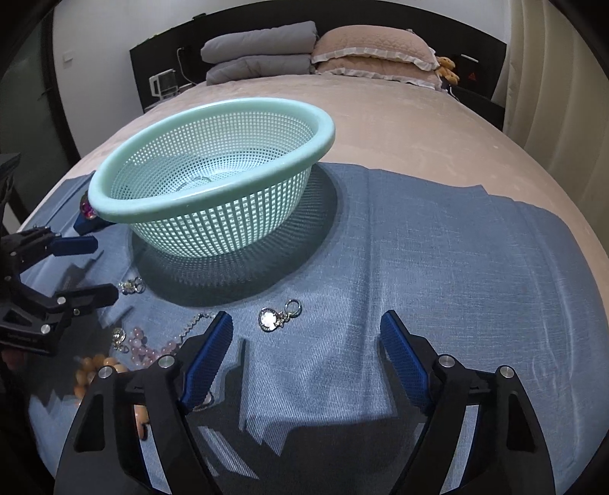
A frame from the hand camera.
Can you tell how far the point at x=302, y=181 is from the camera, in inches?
The point at x=302, y=181 sits about 6.1 inches away.
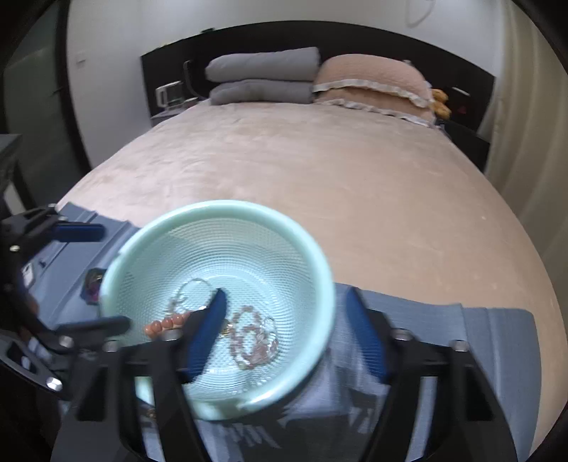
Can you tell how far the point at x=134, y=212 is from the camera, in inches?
The point at x=134, y=212 sits about 13.4 inches away.
